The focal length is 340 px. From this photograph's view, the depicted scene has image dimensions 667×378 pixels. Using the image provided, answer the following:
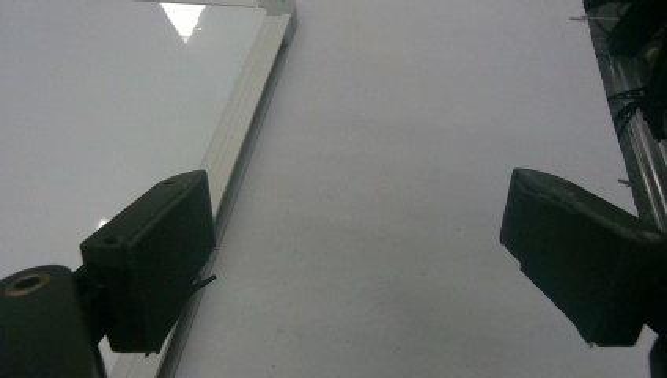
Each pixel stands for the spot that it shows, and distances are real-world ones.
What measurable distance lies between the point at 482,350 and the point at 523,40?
18.8 centimetres

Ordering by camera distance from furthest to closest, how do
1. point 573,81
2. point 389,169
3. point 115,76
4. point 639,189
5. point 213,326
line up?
point 639,189
point 115,76
point 573,81
point 389,169
point 213,326

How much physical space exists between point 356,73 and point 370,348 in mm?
152

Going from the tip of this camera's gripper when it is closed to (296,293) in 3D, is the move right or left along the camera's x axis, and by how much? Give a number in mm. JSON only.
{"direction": "left", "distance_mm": 24}

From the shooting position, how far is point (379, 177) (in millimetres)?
170

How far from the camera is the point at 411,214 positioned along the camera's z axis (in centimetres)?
15.9

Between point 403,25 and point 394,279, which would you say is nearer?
point 394,279

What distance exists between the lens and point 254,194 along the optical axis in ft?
0.552

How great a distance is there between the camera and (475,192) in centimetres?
16.3

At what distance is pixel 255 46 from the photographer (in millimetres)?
204

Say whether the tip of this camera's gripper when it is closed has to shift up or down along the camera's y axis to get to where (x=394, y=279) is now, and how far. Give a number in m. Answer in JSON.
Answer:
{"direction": "down", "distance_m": 0.032}

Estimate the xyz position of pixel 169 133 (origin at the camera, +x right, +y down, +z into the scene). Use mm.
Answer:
(-91, -31, 190)

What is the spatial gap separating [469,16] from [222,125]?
0.179 metres

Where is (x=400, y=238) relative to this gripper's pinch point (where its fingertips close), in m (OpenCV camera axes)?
(0.021, 0.016, 0.041)

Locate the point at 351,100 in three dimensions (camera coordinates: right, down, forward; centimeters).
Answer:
(1.1, -5.1, 19.6)

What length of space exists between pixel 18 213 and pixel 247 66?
138 millimetres

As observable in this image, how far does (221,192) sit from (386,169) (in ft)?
0.263

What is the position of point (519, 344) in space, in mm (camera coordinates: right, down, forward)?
(72, 60, 130)

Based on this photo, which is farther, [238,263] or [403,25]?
[403,25]

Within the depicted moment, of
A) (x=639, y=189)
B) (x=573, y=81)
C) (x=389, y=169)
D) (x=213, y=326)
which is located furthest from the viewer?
(x=639, y=189)

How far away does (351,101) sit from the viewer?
19.6 centimetres

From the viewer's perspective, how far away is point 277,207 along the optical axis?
164 millimetres

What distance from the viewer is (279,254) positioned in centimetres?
15.3

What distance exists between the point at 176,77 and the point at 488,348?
8.64 inches

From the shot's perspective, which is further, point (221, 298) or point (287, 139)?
point (287, 139)

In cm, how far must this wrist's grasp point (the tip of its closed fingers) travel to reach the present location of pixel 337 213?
5.0

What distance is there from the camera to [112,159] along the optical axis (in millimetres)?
183
